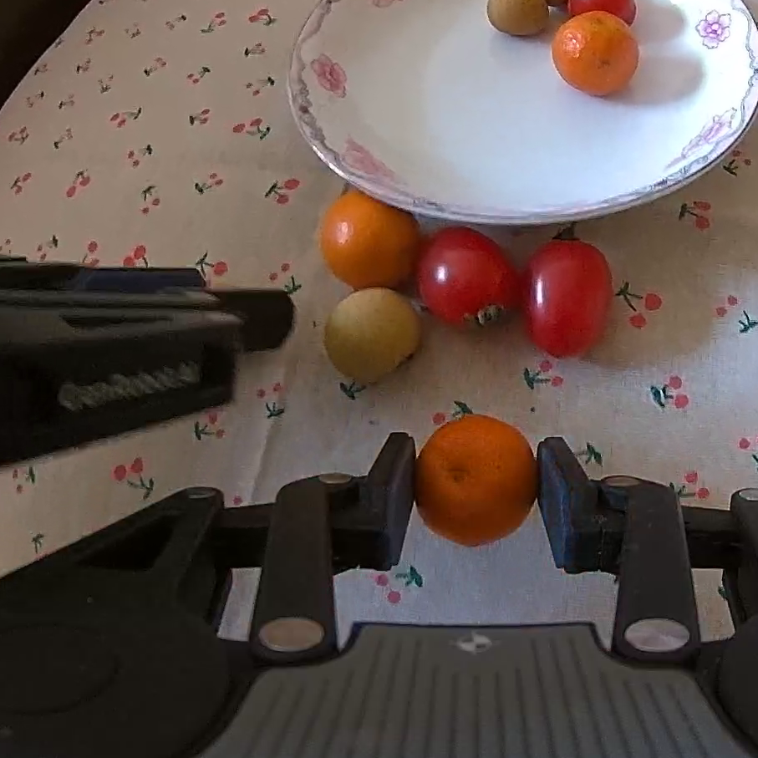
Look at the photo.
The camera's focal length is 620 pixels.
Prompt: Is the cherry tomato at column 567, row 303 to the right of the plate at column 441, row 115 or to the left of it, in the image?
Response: right

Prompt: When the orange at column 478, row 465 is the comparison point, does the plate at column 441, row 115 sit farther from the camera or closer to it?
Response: farther

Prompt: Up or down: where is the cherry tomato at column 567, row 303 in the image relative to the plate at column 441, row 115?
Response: down

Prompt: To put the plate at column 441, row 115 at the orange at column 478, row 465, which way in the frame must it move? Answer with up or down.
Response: down

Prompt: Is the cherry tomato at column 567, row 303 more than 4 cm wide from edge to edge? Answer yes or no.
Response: no

